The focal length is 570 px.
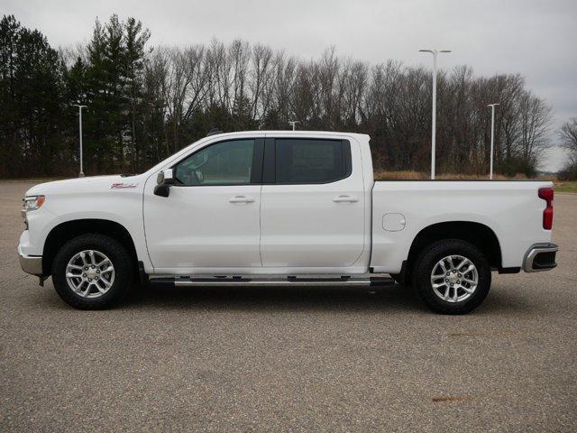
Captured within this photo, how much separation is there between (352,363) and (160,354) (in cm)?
161

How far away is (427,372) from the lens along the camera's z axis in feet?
14.3

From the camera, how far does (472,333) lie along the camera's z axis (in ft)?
17.9

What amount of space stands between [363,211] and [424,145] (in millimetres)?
68343

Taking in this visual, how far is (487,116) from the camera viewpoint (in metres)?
70.9

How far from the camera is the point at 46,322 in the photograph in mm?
5754

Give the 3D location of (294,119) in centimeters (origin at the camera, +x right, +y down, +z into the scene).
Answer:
(71, -1181, 6906)

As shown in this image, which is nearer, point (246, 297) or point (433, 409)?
point (433, 409)

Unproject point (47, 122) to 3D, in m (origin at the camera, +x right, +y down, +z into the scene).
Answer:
(-24.82, -9.69, 58.34)

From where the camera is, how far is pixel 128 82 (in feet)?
195

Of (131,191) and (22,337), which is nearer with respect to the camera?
(22,337)

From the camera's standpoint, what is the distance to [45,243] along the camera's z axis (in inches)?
246

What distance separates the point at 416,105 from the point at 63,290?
7065 cm

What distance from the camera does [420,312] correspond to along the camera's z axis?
20.7ft

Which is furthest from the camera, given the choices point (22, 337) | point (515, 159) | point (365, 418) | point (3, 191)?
point (515, 159)

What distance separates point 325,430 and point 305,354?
4.70ft

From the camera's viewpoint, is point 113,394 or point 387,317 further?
point 387,317

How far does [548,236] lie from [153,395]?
4.50 meters

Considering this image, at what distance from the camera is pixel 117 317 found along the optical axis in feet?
19.5

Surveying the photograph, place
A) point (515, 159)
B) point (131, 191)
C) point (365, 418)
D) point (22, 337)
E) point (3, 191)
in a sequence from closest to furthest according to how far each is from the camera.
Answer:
point (365, 418) < point (22, 337) < point (131, 191) < point (3, 191) < point (515, 159)

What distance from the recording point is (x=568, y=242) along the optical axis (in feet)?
40.1

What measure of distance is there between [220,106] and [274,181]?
62864 millimetres

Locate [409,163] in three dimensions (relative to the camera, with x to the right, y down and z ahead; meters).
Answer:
(15.63, -6.80, 73.06)
